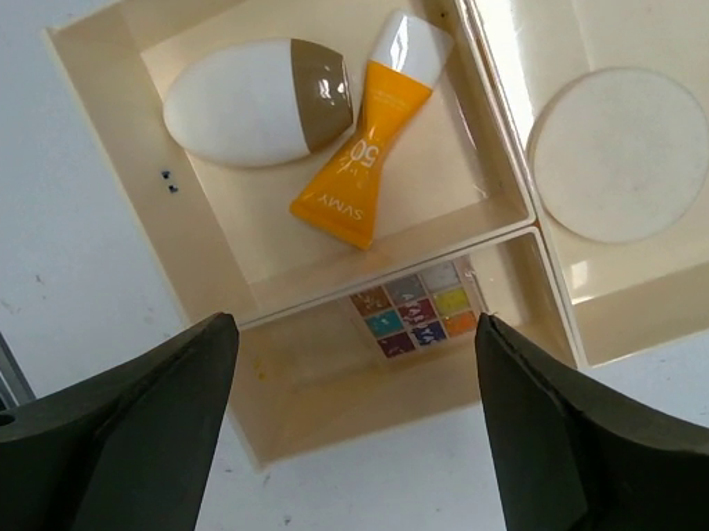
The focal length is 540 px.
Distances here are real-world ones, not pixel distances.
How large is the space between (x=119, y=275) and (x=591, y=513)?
318 mm

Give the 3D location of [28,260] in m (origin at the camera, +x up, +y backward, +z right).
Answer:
(0.003, -0.340, -0.201)

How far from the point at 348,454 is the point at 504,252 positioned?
16.4 cm

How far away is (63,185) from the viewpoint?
0.324m

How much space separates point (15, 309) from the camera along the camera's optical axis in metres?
0.350

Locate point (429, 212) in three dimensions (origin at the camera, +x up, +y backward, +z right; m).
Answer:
(0.029, -0.297, 0.042)

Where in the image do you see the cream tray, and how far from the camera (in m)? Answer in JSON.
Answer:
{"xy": [129, 163], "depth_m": 0.251}

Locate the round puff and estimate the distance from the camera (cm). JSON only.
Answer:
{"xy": [618, 154], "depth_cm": 26.6}

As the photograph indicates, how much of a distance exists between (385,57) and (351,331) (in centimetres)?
15.2

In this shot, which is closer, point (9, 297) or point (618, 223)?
point (618, 223)

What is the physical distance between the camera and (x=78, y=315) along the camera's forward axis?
34.6 centimetres

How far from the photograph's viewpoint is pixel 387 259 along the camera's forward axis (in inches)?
10.05

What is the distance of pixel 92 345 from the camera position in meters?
0.350

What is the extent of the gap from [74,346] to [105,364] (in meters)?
0.023

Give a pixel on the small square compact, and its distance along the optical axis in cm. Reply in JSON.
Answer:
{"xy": [416, 309], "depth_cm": 28.6}

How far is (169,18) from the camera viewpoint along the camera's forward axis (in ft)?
0.858

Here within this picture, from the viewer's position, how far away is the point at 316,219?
0.929ft

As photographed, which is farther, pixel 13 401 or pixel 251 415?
pixel 13 401

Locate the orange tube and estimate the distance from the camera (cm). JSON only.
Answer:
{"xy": [357, 170], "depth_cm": 26.6}

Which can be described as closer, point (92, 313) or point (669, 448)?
point (669, 448)

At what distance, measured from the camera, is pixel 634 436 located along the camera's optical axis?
69 mm
